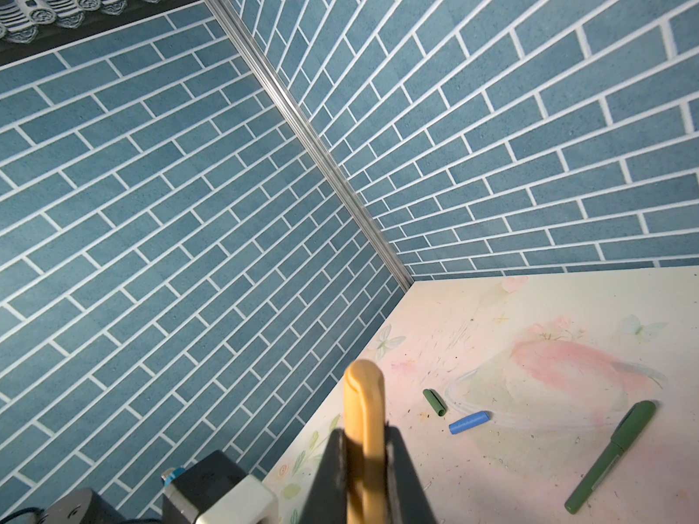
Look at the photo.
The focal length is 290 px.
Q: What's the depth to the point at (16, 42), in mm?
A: That's 547 millimeters.
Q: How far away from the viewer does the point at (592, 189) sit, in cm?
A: It's 42.4 centimeters away.
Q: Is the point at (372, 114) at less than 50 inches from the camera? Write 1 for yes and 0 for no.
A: 1
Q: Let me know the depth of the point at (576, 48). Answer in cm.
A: Close to 34.9 centimeters.
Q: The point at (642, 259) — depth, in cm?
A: The depth is 43.0 centimeters.
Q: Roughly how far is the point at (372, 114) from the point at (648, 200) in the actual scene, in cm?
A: Around 47.2 centimeters, point to point.
